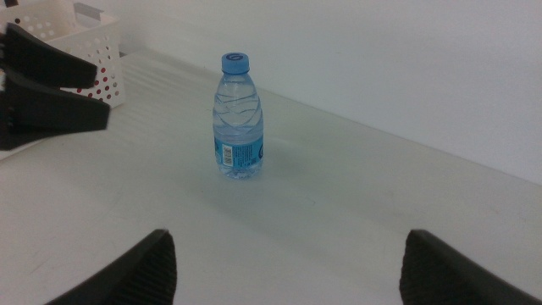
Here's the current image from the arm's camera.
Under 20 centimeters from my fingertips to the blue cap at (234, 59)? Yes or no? no
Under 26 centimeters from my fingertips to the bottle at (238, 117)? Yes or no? no
